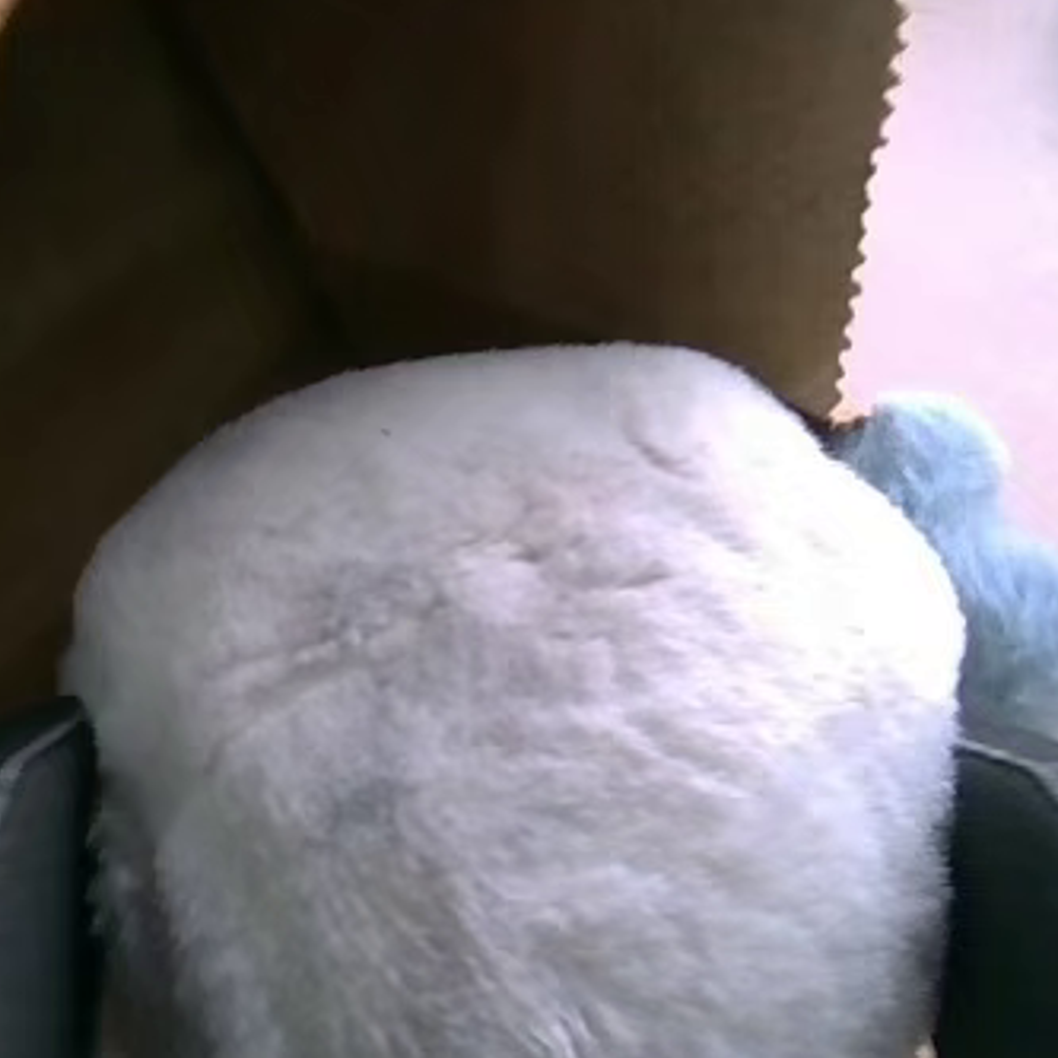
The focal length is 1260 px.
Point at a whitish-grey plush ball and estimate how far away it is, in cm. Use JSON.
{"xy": [519, 757], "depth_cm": 7.7}
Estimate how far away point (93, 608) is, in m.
0.096
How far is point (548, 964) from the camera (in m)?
0.071
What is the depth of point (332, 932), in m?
0.074
